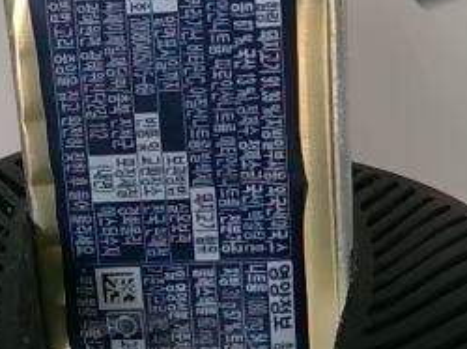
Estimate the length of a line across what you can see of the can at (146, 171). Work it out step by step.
True size ≈ 4.4 cm
Opposite edges: (26, 182), (347, 155)
Size in the image = √((347 − 26)² + (182 − 155)²) = 322 px
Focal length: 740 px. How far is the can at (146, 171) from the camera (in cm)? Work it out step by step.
Depth = focal length × true size / size in the image = 740 × 4.4 / 322 = 10.1 cm
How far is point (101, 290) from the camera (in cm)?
10.4
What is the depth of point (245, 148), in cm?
9.9
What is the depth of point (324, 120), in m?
0.098
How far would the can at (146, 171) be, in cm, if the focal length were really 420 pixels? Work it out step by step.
Depth = focal length × true size / size in the image = 420 × 4.4 / 322 = 5.7 cm
